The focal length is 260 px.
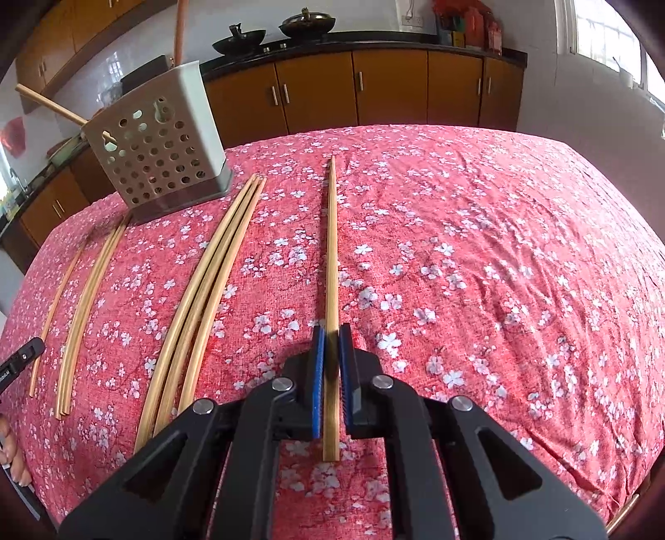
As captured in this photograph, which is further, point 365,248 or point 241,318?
point 365,248

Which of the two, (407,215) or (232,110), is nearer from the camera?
(407,215)

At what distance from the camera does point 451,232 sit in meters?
0.171

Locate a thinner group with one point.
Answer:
(87,298)

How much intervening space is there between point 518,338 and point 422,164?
0.199 m

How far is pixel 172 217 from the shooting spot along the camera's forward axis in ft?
0.763

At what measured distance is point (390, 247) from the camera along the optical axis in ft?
0.551

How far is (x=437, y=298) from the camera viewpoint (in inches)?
5.42

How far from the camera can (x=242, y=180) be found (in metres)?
0.257

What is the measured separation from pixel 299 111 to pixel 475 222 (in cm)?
127.0

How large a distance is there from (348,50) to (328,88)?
0.239 metres

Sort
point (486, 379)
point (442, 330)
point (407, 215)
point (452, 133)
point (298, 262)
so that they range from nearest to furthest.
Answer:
point (486, 379)
point (442, 330)
point (298, 262)
point (407, 215)
point (452, 133)

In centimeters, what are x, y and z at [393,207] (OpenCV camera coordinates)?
(4.9, -5.0, 19.8)

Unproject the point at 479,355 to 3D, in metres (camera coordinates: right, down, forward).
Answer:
(0.076, 0.045, 0.112)

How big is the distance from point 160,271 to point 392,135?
0.310 metres

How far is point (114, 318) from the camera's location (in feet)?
0.497

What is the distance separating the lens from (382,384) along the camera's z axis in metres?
0.073

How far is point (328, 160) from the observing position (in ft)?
0.863

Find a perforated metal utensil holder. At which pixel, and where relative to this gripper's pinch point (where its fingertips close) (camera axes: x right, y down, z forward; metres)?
(158,154), offset (-0.167, -0.148, 0.058)
